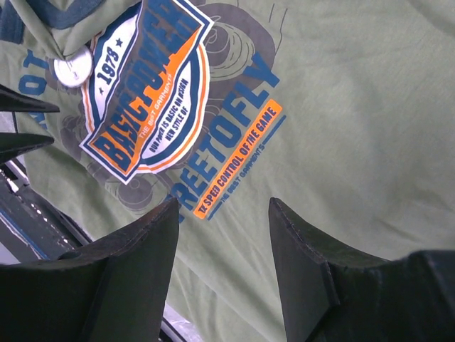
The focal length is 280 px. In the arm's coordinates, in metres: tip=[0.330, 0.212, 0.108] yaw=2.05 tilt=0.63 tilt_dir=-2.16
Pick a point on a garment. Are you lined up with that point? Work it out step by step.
Garment: pixel (334, 90)
Spot straight below the gripper: (265, 157)
Error right in the picture ≈ 0.049 m
Error up in the picture ≈ 0.052 m
Picture right, in the arm's axes = (cos(yaw), sin(yaw)) = (cos(2.05), sin(2.05)) = (-0.461, 0.887)
Picture up, in the arm's axes = (-sin(yaw), cos(yaw)) = (-0.887, -0.461)
Move = error right × picture right + error up × picture up = 0.049 × (-0.461, 0.887) + 0.052 × (-0.887, -0.461) = (-0.069, 0.019) m
Target = tip + move = (0.330, 0.212) + (-0.069, 0.019) = (0.261, 0.231) m
Distance to move = √((-0.069)² + 0.019²) = 0.072 m
Lined up (within 0.02 m)? 0.072 ≥ 0.02, so no
